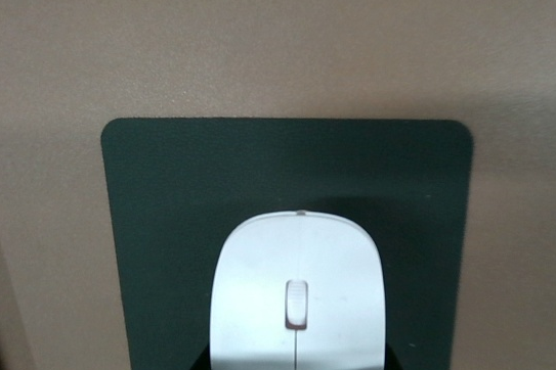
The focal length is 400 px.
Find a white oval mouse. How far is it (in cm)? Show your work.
Position in the image: (297, 310)
Edge pixels: (210, 338), (384, 338)
Size in the image = 384 - 210 = 174 px
Physical size ≈ 5.6 cm
Depth = focal length · physical size / size in the image = 400 · 5.6 / 174 = 12.9 cm
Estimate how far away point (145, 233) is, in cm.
18.4
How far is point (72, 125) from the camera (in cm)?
17.3
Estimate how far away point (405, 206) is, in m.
0.176
